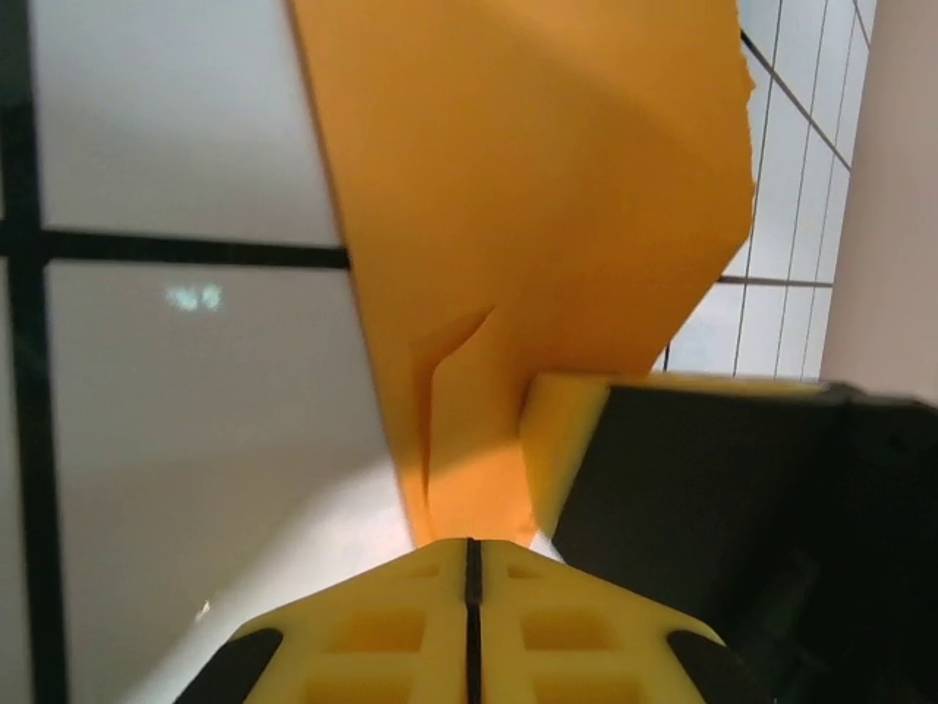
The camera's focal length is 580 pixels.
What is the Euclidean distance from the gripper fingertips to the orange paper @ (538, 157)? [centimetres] It's 8.9 cm.
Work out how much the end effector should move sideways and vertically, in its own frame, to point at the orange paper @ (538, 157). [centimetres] It's 1.5 cm to the right and 5.4 cm up in the gripper's frame.
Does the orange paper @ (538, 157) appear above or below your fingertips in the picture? The orange paper @ (538, 157) appears above the fingertips in the picture.
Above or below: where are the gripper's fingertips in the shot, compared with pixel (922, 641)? In the shot, the gripper's fingertips are above pixel (922, 641).
